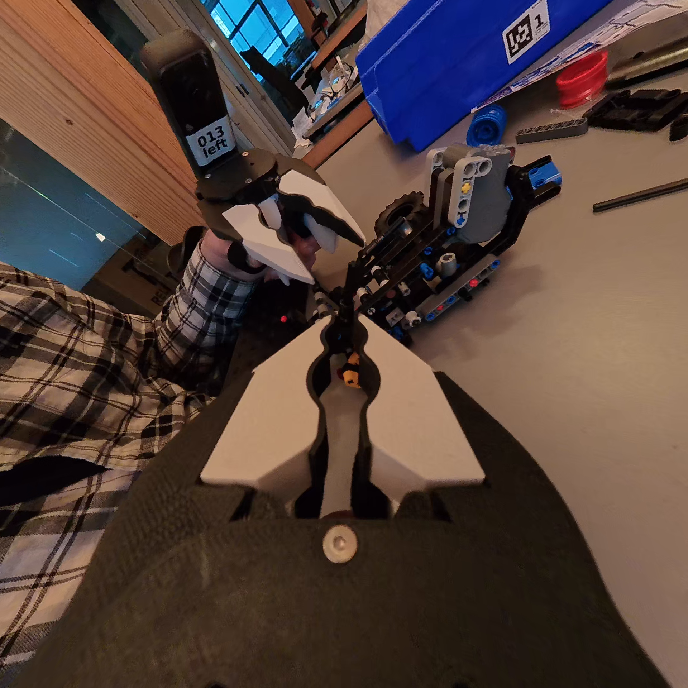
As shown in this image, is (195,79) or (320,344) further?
(195,79)

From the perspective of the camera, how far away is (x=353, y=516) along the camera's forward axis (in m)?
0.17

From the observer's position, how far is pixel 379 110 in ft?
1.30

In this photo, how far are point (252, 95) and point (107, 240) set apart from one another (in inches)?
145.32

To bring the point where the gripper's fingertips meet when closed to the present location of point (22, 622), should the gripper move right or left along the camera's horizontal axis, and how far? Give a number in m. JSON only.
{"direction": "left", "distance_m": 0.185}

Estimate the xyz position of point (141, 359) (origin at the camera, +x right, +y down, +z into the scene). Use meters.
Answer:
(-0.264, 0.020, 0.377)

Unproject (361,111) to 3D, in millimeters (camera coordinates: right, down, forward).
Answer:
(34, -458, 568)

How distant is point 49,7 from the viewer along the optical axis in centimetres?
46.0

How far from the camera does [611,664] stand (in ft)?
0.12

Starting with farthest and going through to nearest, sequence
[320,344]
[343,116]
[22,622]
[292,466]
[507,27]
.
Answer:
[343,116] > [507,27] > [22,622] > [320,344] > [292,466]

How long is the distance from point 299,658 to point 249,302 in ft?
1.24

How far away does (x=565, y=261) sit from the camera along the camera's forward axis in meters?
0.17

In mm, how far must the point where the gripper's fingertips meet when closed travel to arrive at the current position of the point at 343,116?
651

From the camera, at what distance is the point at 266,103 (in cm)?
487.9

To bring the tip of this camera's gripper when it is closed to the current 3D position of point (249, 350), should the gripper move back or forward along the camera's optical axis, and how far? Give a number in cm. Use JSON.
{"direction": "forward", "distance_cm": 16.6}

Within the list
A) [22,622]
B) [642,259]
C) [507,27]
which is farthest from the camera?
[507,27]

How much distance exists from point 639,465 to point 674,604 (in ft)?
0.13

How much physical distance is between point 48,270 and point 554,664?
3.49 metres

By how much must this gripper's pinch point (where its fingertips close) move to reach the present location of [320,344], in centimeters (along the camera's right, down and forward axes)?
(-0.9, 1.5, -4.5)

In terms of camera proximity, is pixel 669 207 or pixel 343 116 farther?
pixel 343 116

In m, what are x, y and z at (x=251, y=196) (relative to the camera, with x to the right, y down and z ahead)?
(-0.079, -0.127, 0.249)

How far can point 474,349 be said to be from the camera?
0.18 metres

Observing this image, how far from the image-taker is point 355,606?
43 mm

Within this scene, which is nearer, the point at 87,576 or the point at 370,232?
the point at 87,576

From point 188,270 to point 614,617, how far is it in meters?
0.40

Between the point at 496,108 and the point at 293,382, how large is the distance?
319 mm

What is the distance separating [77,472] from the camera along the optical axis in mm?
216
